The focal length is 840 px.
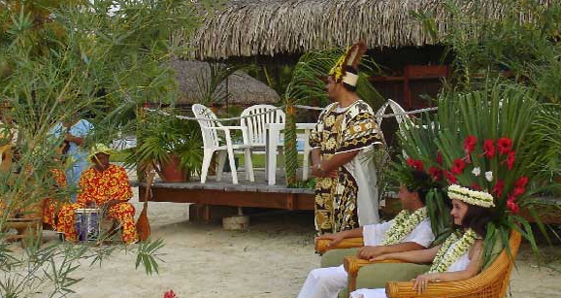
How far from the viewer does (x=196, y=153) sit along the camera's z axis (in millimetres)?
9366

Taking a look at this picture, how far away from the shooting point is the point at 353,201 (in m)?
5.49

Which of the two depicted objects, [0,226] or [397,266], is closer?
[0,226]

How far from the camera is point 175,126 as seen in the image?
30.7ft

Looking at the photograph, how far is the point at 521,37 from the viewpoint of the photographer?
468 centimetres

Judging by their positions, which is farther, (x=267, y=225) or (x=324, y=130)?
(x=267, y=225)

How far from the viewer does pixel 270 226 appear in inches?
376

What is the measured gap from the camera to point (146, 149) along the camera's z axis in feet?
30.0

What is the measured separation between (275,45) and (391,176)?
4520mm

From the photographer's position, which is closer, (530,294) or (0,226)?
(0,226)

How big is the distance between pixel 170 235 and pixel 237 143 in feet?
4.26

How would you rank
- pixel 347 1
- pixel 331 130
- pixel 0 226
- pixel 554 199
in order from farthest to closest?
pixel 347 1 → pixel 554 199 → pixel 331 130 → pixel 0 226

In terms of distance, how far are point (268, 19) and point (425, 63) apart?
2.17 metres

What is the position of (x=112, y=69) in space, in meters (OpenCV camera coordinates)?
(-0.60, -0.28, 3.02)

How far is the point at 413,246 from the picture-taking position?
4.56 metres

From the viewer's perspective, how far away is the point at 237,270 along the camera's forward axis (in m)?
7.21

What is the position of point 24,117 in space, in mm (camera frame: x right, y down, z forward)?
(-898, -109, 2982)

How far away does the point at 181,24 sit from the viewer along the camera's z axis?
124 inches

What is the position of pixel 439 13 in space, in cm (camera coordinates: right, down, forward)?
(157, -134, 820)

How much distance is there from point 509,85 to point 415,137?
0.65 metres

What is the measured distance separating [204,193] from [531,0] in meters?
5.10

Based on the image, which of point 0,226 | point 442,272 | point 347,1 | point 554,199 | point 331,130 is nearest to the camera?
point 0,226

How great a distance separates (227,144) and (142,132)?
17.6 feet
